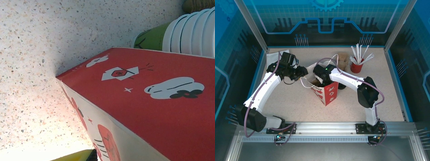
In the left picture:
In my own camera frame, to point at the bag seen at (186, 121) I have to go up.
The side offset from the fingertips to the bag seen at (186, 121) works out to 2.6 cm right.
